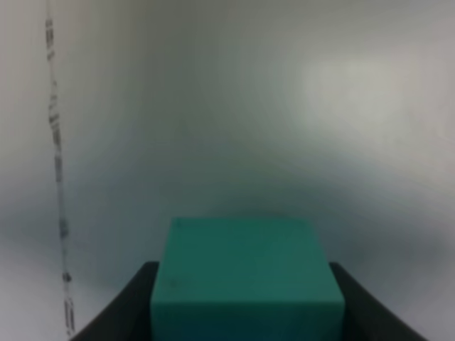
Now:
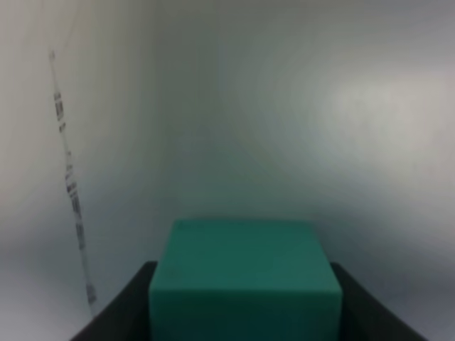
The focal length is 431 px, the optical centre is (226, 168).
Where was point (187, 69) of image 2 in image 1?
[182, 15]
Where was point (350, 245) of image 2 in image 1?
[312, 201]
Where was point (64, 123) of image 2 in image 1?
[53, 51]
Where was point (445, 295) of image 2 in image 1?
[390, 255]
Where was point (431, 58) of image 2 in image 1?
[406, 34]
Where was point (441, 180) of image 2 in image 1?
[400, 149]
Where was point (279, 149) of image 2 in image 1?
[260, 104]
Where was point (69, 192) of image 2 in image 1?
[52, 122]
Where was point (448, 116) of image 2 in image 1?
[415, 91]
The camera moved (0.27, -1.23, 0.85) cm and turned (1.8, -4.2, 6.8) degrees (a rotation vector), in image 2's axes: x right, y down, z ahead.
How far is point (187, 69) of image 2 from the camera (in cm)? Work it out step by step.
Match in image 1: (182, 15)
Lens distortion: small
Corrected for the turn = (182, 15) rotated by (-1.8, 4.2, -6.8) degrees = (197, 35)
Shift in y = 35 - 69 = -34 px
Pixels from centre = 35 - 168 = -133 px
Depth = (focal length * move down - pixels from centre * move ahead) / shift = (431 * (-1.23) - (-133) * 0.85) / (-34) = (-530.13 - (-113.05)) / (-34) = -417.08 / (-34) = 12.3 cm
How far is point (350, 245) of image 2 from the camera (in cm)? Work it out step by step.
Match in image 1: (312, 201)
Lens distortion: small
Corrected for the turn = (312, 201) rotated by (-1.8, 4.2, -6.8) degrees = (350, 203)
Shift in y = 203 - 245 = -42 px
Pixels from centre = 203 - 168 = 35 px
Depth = (focal length * move down - pixels from centre * move ahead) / shift = (431 * (-1.23) - 35 * 0.85) / (-42) = (-530.13 - 29.75) / (-42) = -559.88 / (-42) = 13.3 cm
